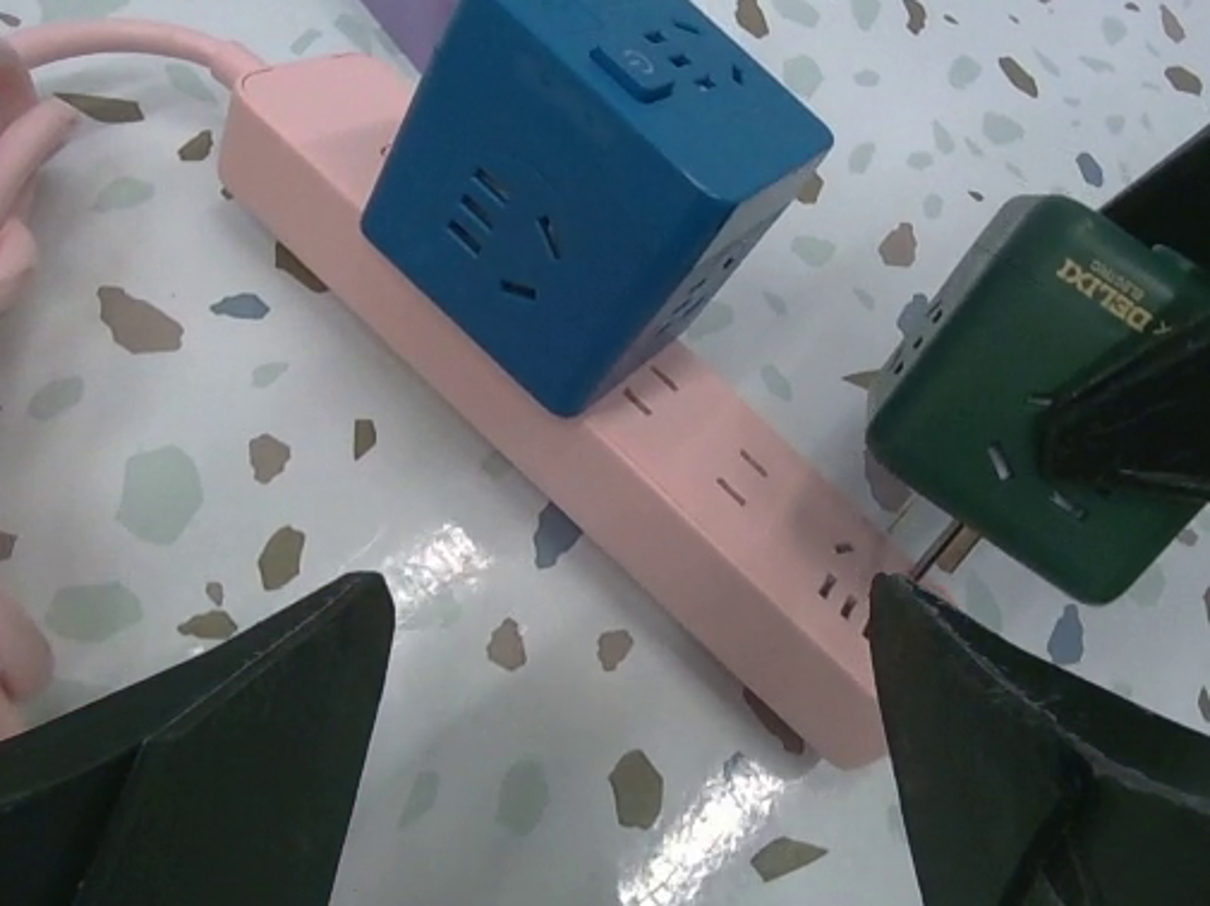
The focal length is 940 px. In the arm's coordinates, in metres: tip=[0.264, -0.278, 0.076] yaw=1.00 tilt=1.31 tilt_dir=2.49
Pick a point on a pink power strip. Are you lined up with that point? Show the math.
Pink power strip: at (681, 485)
Where the gripper would land if lowered straight down: (542, 677)
Error right in the picture: about 0.021 m
Error up in the picture: about 0.036 m
Picture right, in the arm's axes = (cos(yaw), sin(yaw)) = (cos(1.00), sin(1.00)) = (0.540, 0.841)
Picture up, in the arm's axes = (-sin(yaw), cos(yaw)) = (-0.841, 0.540)
Move = error right * picture right + error up * picture up = 0.021 * (0.540, 0.841) + 0.036 * (-0.841, 0.540) = (-0.019, 0.037) m
New position = tip + move = (0.264, -0.278) + (-0.019, 0.037) = (0.245, -0.241) m
Distance to move = sqrt((-0.019)^2 + 0.037^2) = 0.042 m
Lined up (within 0.02 m)? 0.042 >= 0.02, so no
